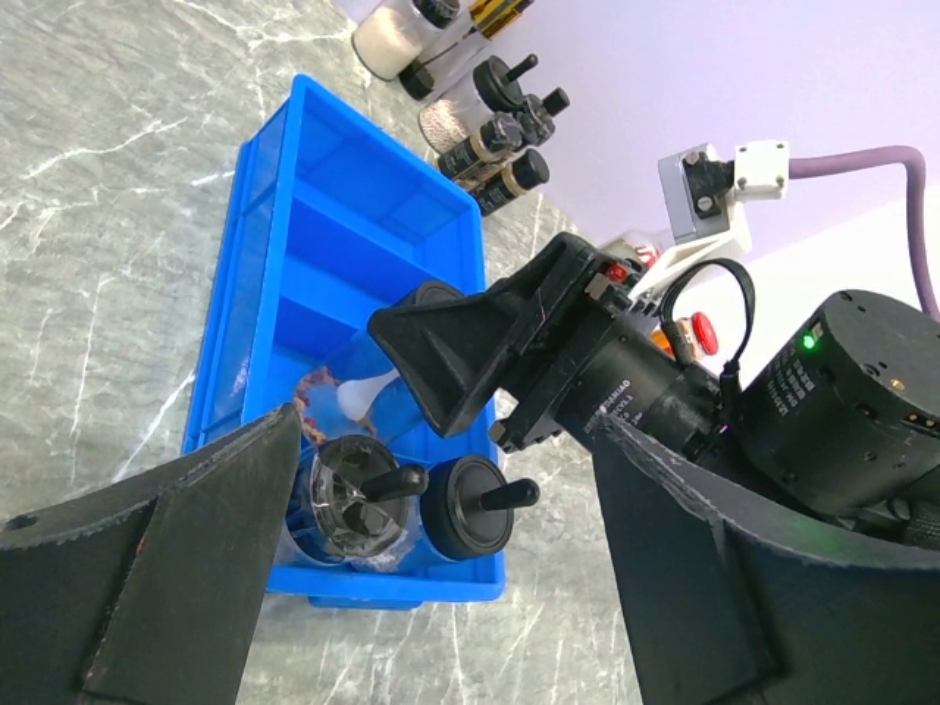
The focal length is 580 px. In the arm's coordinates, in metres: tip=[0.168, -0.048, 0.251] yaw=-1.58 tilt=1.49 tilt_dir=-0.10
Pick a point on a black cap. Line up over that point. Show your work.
Black cap: at (467, 503)
Going straight down, the gripper lands at: (88, 557)
Offset right in the picture ~ 0.156 m
Offset up in the picture ~ 0.045 m
Picture right, in the arm's axes = (cos(yaw), sin(yaw)) = (cos(-1.58), sin(-1.58)) = (-0.009, -1.000)
Picture up, in the arm's axes = (-sin(yaw), cos(yaw)) = (1.000, -0.009)
Move = offset right * picture right + offset up * picture up = 0.156 * (-0.009, -1.000) + 0.045 * (1.000, -0.009) = (0.044, -0.156) m
New position = tip + move = (0.168, -0.048) + (0.044, -0.156) = (0.212, -0.204) m
Length of the move = sqrt(0.044**2 + (-0.156)**2) = 0.162 m
Lined up already (within 0.02 m)? 0.162 >= 0.02, so no
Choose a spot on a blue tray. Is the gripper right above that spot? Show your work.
Blue tray: at (312, 279)
Going straight down, the gripper lands at: (88, 557)
Offset right in the picture ~ 0.086 m
Offset up in the picture ~ 0.230 m
Picture right, in the arm's axes = (cos(yaw), sin(yaw)) = (cos(-1.58), sin(-1.58)) = (-0.009, -1.000)
Picture up, in the arm's axes = (-sin(yaw), cos(yaw)) = (1.000, -0.009)
Move = offset right * picture right + offset up * picture up = 0.086 * (-0.009, -1.000) + 0.230 * (1.000, -0.009) = (0.229, -0.088) m
New position = tip + move = (0.168, -0.048) + (0.229, -0.088) = (0.397, -0.136) m
Length of the move = sqrt(0.229**2 + (-0.088)**2) = 0.245 m
Lined up (within 0.02 m)? 0.245 >= 0.02, so no
